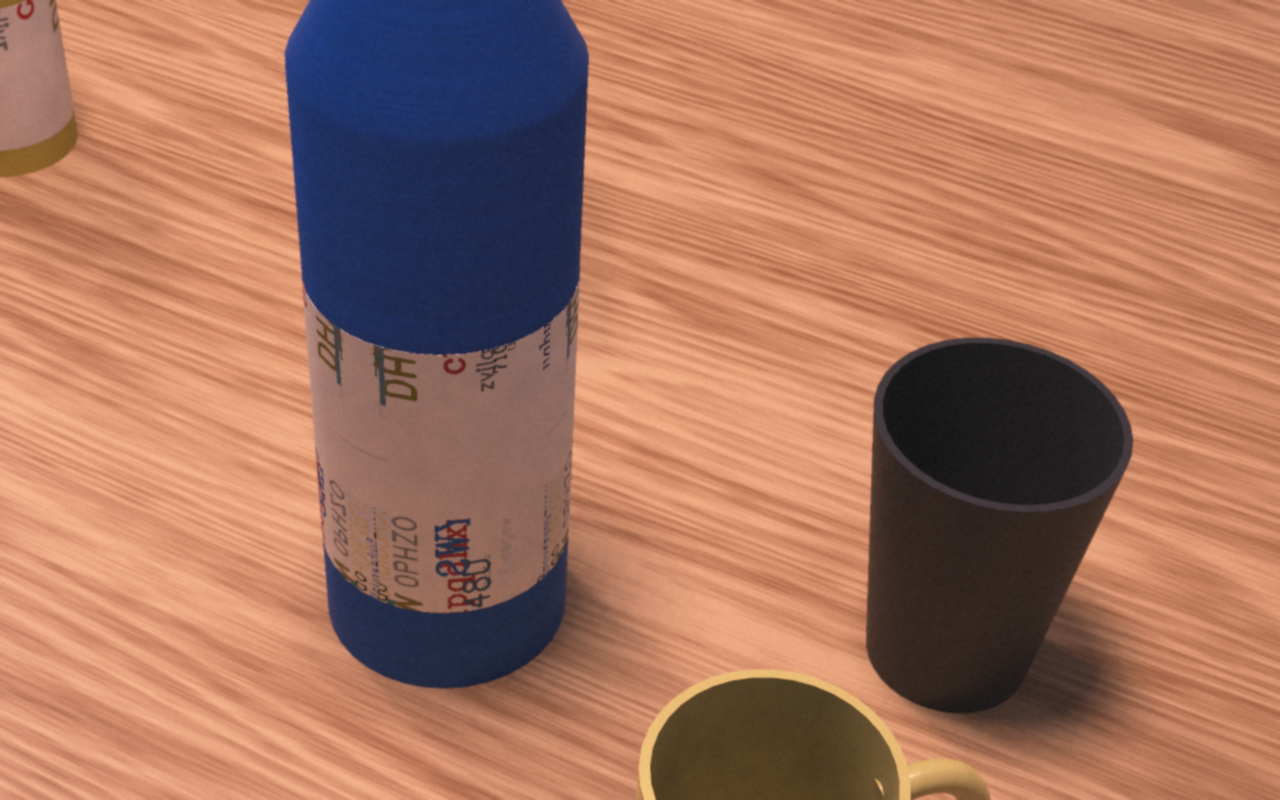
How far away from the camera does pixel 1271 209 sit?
0.924 meters

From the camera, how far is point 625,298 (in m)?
0.845

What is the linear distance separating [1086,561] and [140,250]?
1.421 ft

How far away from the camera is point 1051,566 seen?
0.619 metres

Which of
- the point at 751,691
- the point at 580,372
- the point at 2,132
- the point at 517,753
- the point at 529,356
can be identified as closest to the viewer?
the point at 751,691

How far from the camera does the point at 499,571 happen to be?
0.641m

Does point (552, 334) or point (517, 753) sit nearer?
point (552, 334)

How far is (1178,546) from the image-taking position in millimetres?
747

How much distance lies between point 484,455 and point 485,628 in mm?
82

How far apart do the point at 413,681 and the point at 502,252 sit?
0.191 meters

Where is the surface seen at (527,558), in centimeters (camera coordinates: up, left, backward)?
(-5.4, 3.8, -64.6)

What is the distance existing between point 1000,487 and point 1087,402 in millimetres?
55

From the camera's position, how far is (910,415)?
2.166 ft

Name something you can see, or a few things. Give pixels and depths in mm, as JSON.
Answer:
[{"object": "cup", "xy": [965, 553], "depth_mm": 612}]

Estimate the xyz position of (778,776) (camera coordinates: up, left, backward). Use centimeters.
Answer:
(-11.4, -4.2, -57.3)

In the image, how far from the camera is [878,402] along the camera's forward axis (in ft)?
2.058

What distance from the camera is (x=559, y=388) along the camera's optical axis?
2.002 ft

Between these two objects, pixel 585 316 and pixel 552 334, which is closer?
pixel 552 334
